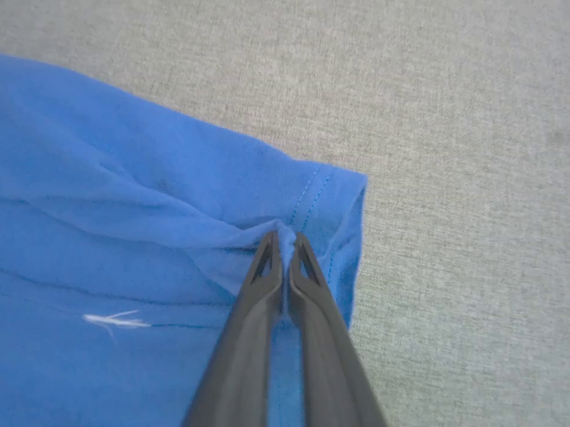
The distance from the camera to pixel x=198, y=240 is 11.2 cm.
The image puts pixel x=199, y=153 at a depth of 12.4 cm.
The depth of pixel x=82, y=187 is 11.2 cm.
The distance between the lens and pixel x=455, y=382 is 12.2 cm.
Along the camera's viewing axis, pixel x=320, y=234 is 11.2 cm out.
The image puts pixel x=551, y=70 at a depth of 16.5 cm.
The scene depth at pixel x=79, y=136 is 11.7 cm.
